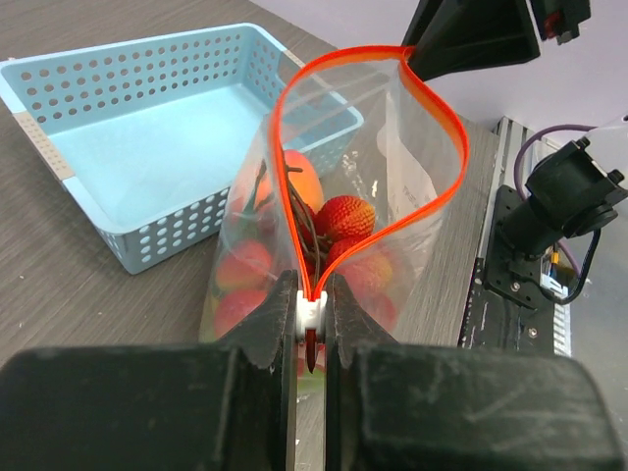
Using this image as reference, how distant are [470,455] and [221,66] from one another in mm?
537

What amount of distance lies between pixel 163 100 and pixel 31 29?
0.20 metres

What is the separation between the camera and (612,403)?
1.336ft

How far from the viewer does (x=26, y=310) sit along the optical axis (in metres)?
0.30

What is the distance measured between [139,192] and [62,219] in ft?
0.24

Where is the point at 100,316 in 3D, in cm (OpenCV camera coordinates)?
(-17.5, 6.5, 31.2)

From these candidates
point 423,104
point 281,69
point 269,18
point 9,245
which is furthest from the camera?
point 269,18

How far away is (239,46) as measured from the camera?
0.49m

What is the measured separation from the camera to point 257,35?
1.576ft

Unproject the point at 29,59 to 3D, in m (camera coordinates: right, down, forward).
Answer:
(-0.252, -0.158, 0.337)

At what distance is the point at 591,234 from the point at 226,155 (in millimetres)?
548

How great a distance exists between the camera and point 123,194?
38.0cm

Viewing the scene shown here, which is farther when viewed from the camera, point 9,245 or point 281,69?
point 281,69

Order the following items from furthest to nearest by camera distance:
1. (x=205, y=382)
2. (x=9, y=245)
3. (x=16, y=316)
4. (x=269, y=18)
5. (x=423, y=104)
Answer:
(x=269, y=18) → (x=9, y=245) → (x=16, y=316) → (x=423, y=104) → (x=205, y=382)

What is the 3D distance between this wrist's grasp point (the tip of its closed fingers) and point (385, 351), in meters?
0.12

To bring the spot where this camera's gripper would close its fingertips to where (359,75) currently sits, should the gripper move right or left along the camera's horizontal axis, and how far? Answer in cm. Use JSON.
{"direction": "right", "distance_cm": 3.0}

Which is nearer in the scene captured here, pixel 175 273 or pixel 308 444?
pixel 308 444

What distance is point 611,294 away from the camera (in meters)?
0.51

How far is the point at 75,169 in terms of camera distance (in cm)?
38.1

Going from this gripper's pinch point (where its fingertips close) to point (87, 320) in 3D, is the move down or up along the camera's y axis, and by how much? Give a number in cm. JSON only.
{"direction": "down", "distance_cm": 5.0}

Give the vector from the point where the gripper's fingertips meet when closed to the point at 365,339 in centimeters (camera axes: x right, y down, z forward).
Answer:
(1.3, 0.5, -6.5)

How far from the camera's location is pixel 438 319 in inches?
16.07

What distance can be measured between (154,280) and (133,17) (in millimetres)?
438

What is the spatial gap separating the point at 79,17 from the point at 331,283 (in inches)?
23.79

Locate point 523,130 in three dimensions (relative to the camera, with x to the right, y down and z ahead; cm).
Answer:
(38.6, -19.8, 70.4)

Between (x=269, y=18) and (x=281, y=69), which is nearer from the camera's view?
(x=281, y=69)

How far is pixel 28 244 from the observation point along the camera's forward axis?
328mm
